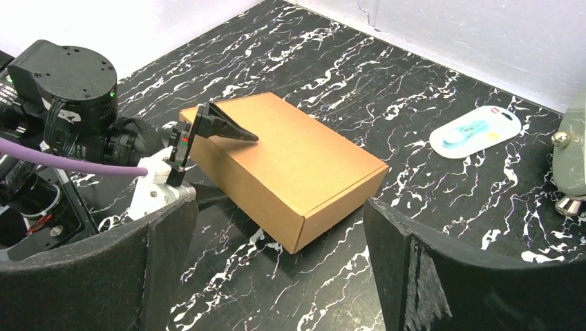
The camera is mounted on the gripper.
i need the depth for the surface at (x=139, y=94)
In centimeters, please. 69.1 centimeters
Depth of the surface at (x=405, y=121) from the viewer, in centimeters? 55.0 centimeters
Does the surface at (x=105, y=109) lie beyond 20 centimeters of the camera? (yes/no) yes
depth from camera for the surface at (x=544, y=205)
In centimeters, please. 42.5 centimeters
